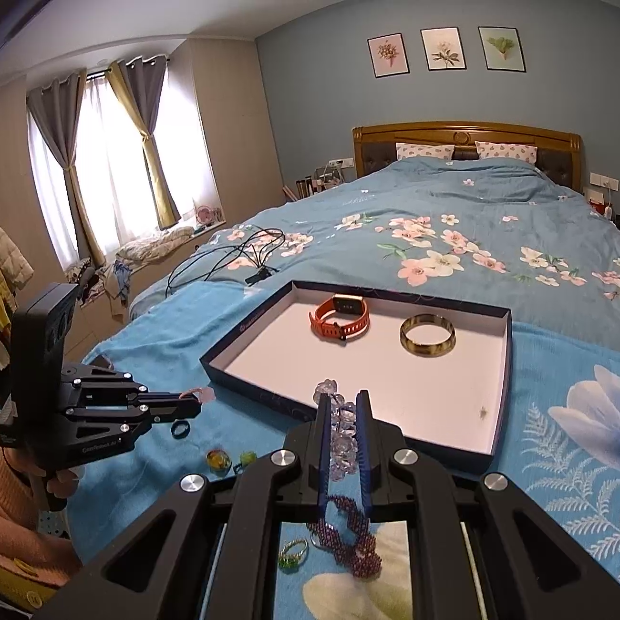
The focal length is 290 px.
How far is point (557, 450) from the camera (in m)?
0.174
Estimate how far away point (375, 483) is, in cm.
7.3
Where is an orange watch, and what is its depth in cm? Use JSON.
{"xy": [340, 304], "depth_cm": 36.9}
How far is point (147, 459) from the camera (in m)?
0.223
